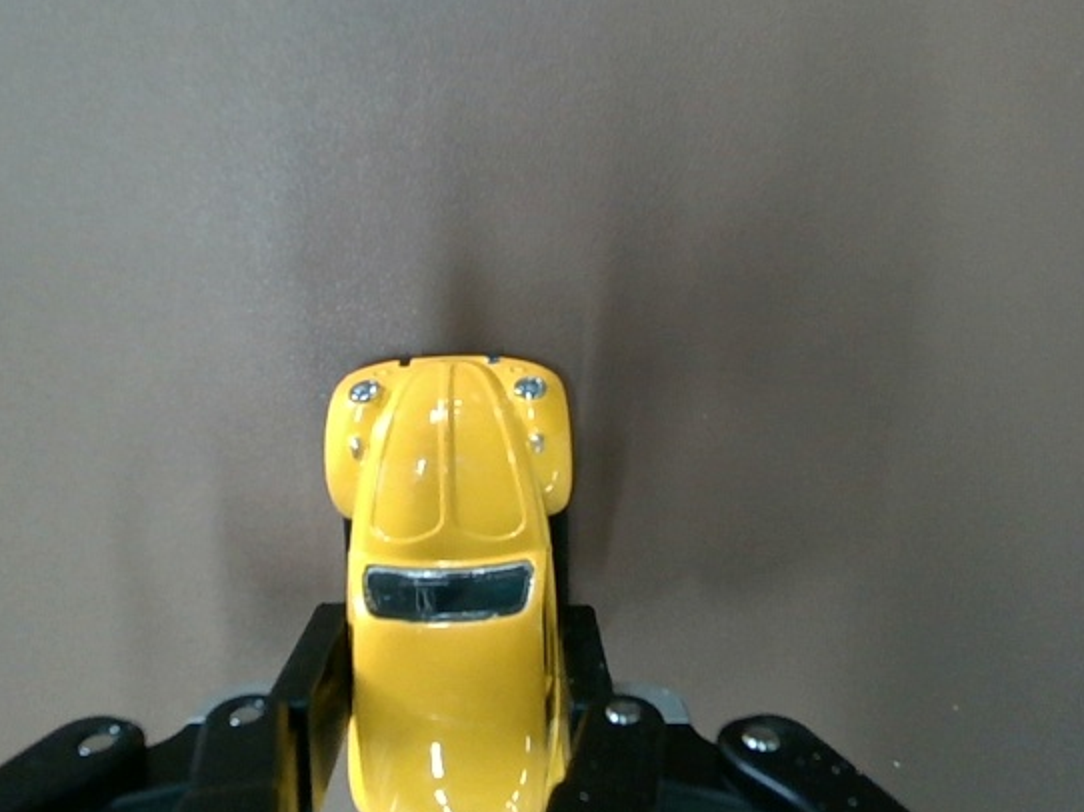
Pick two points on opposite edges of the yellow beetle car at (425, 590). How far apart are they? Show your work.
Real size ≈ 3.7 cm
Edges: (347, 590), (555, 590)
Size in the image = 555 - 347 = 208 px
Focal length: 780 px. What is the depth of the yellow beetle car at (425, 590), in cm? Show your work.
Depth = focal length * real size / size in the image = 780 * 3.7 / 208 = 13.9 cm
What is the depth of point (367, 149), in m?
0.158
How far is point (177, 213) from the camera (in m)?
0.159
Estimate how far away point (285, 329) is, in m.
0.162
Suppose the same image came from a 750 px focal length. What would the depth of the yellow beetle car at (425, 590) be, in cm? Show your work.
Depth = focal length * real size / size in the image = 750 * 3.7 / 208 = 13.3 cm
